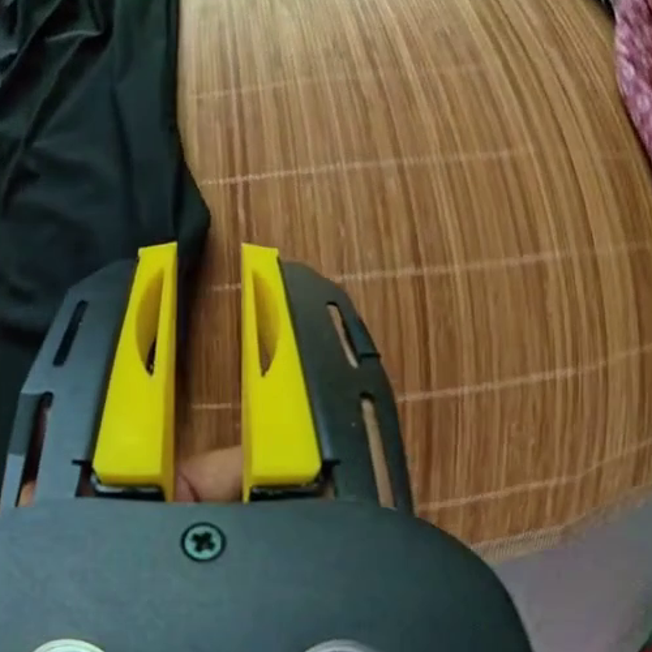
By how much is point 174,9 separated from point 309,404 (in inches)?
11.09

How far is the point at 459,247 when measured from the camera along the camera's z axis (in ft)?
0.640

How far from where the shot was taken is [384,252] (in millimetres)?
193

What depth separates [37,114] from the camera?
176mm

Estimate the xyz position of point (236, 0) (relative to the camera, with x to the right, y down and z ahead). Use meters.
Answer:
(-0.048, -0.233, 0.190)

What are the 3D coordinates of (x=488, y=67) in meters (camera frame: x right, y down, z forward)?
(0.121, -0.159, 0.197)

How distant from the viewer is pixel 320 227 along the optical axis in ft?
0.629

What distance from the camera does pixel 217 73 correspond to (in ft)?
0.622

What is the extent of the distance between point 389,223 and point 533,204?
0.093 metres

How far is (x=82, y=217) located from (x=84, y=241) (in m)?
0.017

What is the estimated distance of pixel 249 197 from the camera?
190 millimetres

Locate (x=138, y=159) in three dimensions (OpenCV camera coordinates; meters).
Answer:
(-0.110, -0.101, 0.184)

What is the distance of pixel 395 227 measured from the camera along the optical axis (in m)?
0.194

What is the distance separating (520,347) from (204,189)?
200 millimetres

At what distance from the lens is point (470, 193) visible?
0.642ft

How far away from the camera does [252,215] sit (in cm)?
19.0

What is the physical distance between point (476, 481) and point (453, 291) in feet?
0.344

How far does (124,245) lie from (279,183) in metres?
0.098
